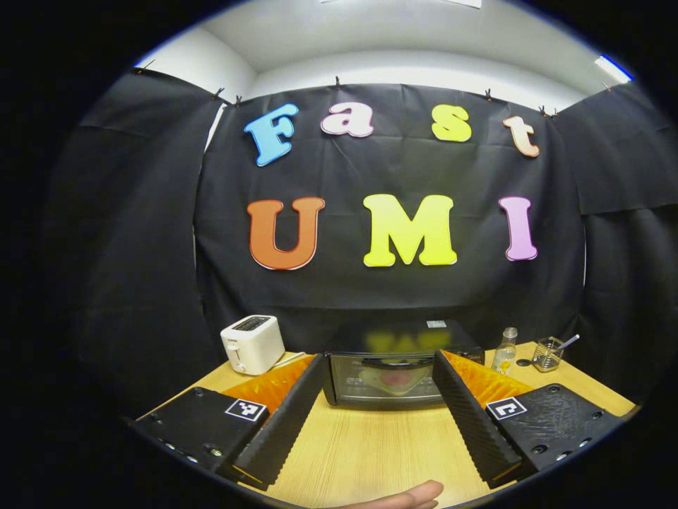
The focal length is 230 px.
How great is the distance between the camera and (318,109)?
2.830 ft

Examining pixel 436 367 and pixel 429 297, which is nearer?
pixel 436 367

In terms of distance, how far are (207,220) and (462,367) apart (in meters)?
1.04

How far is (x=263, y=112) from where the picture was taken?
89.5 cm

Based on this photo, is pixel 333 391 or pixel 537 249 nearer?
pixel 333 391

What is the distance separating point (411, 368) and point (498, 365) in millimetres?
281

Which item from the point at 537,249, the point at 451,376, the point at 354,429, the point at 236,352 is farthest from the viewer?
the point at 537,249

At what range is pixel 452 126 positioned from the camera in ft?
2.52

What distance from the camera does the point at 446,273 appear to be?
2.550 feet

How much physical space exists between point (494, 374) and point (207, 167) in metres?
1.19

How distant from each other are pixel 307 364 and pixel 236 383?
62.3cm

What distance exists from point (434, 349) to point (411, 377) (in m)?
0.10

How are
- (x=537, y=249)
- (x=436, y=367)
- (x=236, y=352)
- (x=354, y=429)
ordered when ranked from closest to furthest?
(x=436, y=367), (x=354, y=429), (x=236, y=352), (x=537, y=249)

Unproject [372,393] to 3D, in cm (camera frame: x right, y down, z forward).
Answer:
(6.2, 36.8, 43.2)

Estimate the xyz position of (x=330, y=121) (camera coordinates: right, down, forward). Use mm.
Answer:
(-70, -670, 855)

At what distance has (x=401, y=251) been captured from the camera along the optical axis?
81.3 cm

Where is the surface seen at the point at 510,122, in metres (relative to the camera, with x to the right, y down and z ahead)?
(0.795, -0.763, 0.680)

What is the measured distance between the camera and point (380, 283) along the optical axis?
0.82 m

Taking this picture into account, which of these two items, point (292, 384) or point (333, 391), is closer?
point (292, 384)

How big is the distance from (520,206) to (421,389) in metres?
0.87

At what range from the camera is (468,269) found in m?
0.75

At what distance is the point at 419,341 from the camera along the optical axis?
0.46m

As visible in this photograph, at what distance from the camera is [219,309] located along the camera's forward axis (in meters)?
0.91
